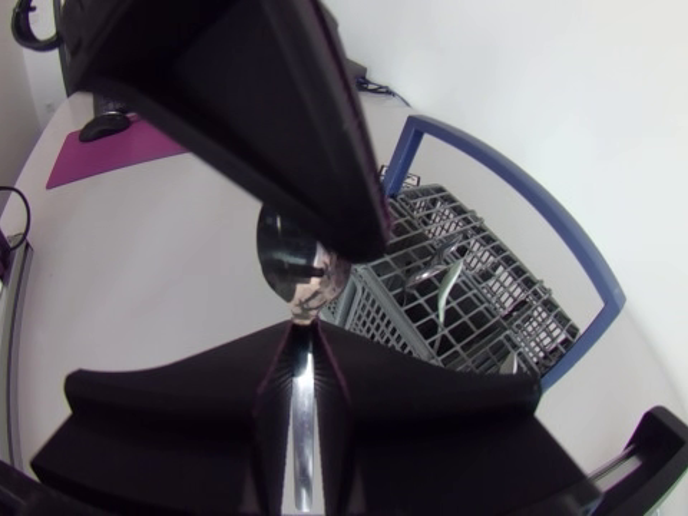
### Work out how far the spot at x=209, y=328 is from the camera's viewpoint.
approximately 0.307 m

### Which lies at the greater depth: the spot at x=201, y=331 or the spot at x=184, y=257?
the spot at x=184, y=257

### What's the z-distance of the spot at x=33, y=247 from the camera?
approximately 0.312 m

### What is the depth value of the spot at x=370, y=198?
approximately 0.075 m

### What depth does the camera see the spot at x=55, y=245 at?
approximately 0.325 m

